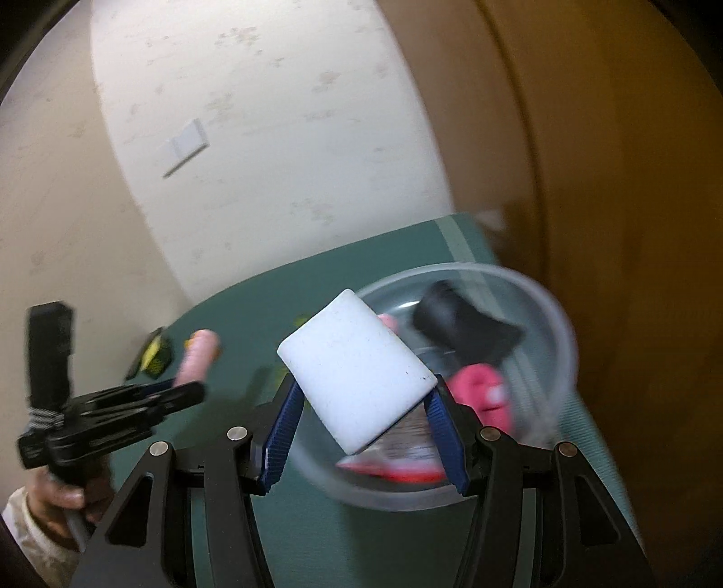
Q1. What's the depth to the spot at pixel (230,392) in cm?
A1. 28.5

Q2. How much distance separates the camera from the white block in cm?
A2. 10.5

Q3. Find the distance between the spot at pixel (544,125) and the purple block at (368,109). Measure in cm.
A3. no purple block visible

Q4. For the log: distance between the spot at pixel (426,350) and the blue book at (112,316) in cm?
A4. no blue book in view

